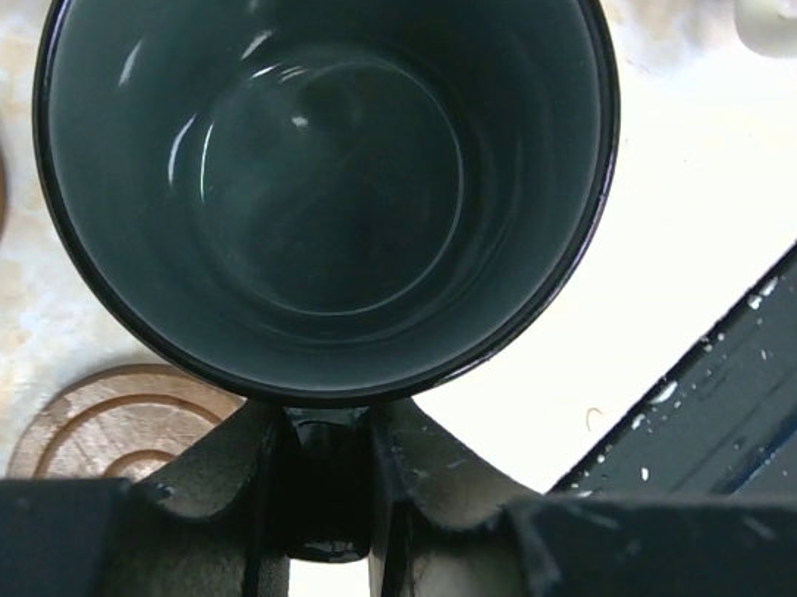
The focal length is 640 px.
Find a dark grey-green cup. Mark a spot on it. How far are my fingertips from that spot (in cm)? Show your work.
Where the fingertips would meet: at (330, 371), depth: about 14.9 cm
Dark grey-green cup: at (326, 101), depth: about 14.1 cm
Ahead = object depth - fingertip depth = 14.1 - 14.9 = -0.8 cm
Right of the fingertips: about -0.1 cm
Down from the fingertips: about -6.1 cm
Distance = sqrt(ahead^2 + right^2 + down^2) = sqrt((-0.8)^2 + (-0.1)^2 + (-6.1)^2) = 6.2 cm
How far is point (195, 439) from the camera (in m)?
0.258
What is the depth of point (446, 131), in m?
0.141
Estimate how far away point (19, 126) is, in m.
0.234
